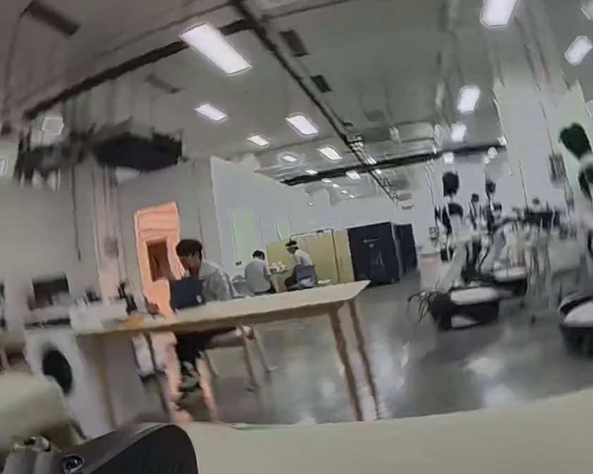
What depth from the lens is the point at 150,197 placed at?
25.422 ft

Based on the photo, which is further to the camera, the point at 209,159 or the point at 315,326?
the point at 209,159

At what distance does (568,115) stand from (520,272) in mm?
2006

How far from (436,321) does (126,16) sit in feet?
18.794

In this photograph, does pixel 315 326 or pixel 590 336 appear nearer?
pixel 590 336

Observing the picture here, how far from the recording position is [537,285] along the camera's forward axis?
4.095 m

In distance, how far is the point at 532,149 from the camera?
5.052m

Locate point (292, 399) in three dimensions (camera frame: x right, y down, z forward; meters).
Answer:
(-0.073, 1.151, 2.743)

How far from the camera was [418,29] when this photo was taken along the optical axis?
6.583m

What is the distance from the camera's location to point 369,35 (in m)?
6.911

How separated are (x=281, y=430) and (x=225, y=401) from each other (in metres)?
1.976

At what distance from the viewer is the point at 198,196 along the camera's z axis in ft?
24.258

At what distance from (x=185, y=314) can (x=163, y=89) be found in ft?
24.594

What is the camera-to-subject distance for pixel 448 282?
3671 mm

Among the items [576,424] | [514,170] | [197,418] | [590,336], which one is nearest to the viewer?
[576,424]

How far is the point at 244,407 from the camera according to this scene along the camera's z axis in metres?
2.725

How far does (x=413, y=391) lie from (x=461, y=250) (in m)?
1.704

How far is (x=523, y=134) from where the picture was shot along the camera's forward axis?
512.2cm

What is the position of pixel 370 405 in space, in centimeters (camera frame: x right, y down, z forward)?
(41.4, 105.6, 233.9)

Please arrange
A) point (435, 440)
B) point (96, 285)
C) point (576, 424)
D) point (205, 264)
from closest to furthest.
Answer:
point (576, 424) → point (435, 440) → point (205, 264) → point (96, 285)

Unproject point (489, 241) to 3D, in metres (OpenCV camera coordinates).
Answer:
(2.398, 0.061, 4.603)

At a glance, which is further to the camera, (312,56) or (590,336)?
(312,56)

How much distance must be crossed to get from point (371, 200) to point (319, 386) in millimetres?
6111
